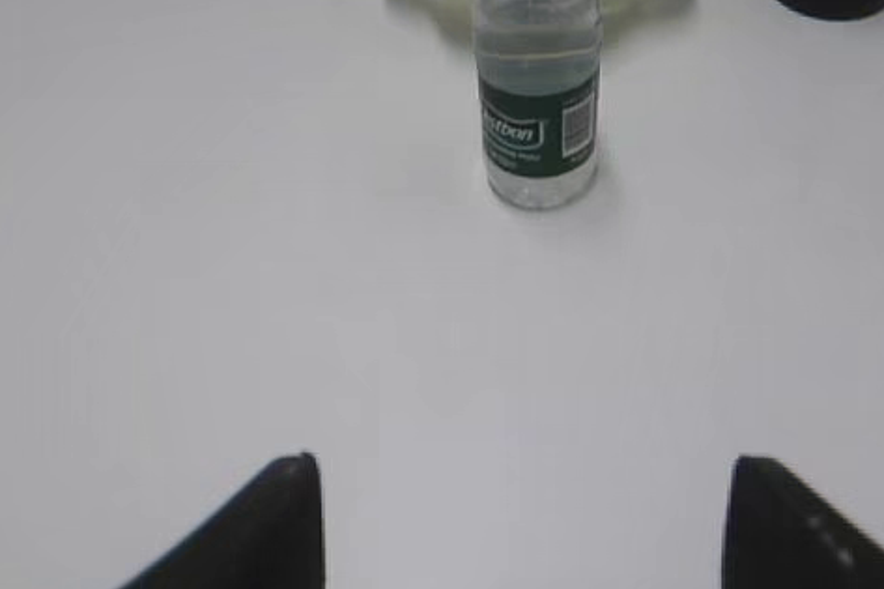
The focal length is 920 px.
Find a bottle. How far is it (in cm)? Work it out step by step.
Pixel: (539, 27)
Edges: (473, 34), (600, 34)
Size in pixels = 600 - 473 = 127 px
True size ≈ 5.6 cm
Depth = focal length * true size / size in pixels = 920 * 5.6 / 127 = 40.6 cm
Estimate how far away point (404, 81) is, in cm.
54.5
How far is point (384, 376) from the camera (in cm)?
41.4
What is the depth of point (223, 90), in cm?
54.7
